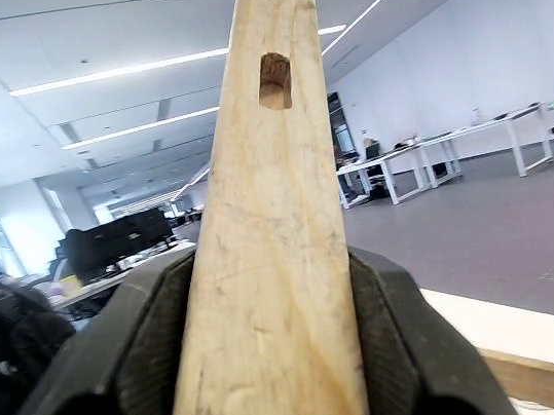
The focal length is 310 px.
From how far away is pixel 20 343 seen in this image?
0.881 m

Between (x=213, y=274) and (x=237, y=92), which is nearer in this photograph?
(x=213, y=274)

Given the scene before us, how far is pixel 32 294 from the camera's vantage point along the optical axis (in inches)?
40.82

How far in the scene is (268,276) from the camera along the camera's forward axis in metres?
0.074

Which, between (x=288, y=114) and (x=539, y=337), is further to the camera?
(x=539, y=337)

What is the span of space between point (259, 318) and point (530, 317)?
20.16 inches

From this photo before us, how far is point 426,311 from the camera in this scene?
0.194 ft

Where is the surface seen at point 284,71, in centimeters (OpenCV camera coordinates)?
(0.2, -4.7, 11.2)

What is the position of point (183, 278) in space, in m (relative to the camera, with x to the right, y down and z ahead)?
(-0.023, 0.017, 0.074)

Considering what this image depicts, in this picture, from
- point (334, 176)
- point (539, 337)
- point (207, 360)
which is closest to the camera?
point (207, 360)

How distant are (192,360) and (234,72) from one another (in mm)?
89

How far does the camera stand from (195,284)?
0.073m

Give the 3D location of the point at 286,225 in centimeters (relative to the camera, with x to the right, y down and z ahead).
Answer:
(0.2, 0.5, 8.2)

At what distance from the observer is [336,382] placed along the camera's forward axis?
0.062 metres

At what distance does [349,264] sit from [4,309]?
1217mm

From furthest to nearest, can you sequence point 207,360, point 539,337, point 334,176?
point 539,337
point 334,176
point 207,360

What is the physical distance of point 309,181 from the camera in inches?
3.56

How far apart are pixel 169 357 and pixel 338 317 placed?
1.51 inches

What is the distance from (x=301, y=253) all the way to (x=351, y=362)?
2.7cm

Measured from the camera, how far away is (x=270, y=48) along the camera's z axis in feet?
0.378

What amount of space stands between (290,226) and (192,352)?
0.038 metres

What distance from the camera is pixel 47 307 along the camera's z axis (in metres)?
1.028

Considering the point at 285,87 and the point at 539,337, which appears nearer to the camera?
the point at 285,87
